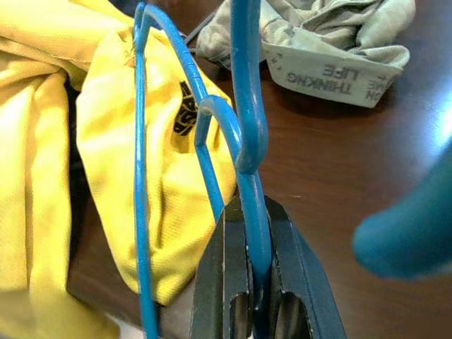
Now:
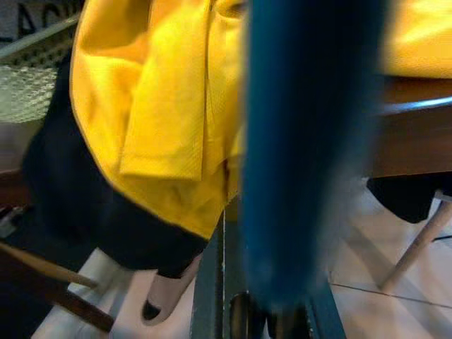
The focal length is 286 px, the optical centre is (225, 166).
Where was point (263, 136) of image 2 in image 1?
moved
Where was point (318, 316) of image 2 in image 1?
on the gripper
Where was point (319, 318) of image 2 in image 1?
on the gripper
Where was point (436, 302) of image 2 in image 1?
out of view
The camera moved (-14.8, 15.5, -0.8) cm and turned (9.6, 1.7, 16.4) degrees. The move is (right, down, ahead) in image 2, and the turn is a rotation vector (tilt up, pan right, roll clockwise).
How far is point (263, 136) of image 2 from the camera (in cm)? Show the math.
In image 1: it moved, so can't triangulate
Estimated depth ≈ 6.0 cm
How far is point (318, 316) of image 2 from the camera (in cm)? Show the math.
In image 1: it moves with the camera, so can't triangulate
Estimated depth ≈ 6.4 cm
